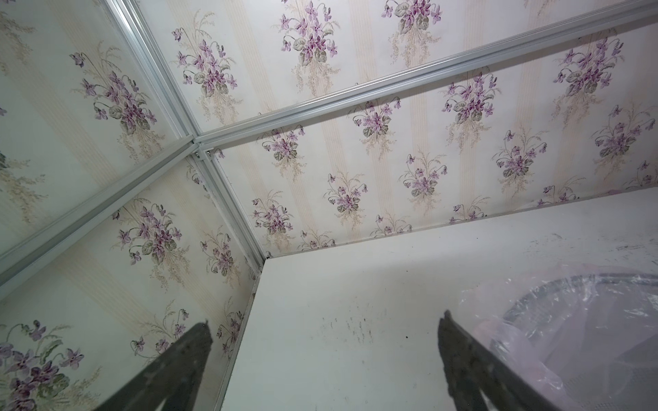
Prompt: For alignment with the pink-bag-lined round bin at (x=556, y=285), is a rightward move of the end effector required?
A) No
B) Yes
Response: B

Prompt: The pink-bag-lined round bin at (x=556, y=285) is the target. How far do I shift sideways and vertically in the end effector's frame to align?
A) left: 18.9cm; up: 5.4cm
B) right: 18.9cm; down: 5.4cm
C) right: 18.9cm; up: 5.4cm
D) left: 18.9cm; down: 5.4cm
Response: B

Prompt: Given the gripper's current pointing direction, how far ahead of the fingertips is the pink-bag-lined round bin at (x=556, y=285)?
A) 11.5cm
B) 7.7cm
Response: B

